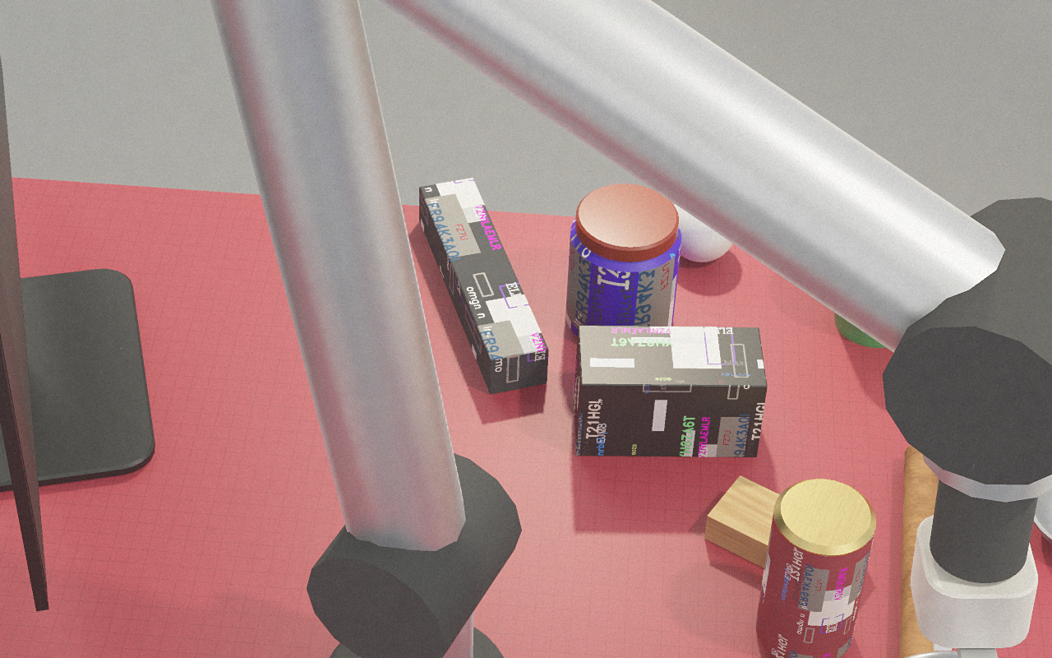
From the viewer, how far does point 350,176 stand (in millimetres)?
1109

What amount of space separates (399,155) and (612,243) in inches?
52.34

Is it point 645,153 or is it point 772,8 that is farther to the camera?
point 772,8

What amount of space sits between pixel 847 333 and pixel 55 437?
0.61m

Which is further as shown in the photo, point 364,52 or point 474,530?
point 474,530

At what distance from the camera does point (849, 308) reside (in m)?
1.01

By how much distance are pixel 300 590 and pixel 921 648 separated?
0.42 m

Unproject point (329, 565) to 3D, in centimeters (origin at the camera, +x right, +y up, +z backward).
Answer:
(-11.5, -13.8, -127.5)

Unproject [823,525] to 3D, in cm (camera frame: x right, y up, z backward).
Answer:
(19.0, -12.6, -139.4)

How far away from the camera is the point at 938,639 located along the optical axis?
110.7cm

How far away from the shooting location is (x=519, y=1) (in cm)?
98.6

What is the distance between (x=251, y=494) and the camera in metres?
1.56

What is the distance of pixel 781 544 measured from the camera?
4.592ft

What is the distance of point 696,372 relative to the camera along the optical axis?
156.2cm

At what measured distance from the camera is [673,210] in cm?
163.9

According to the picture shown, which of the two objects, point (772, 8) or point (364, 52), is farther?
point (772, 8)

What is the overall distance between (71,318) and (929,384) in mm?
867
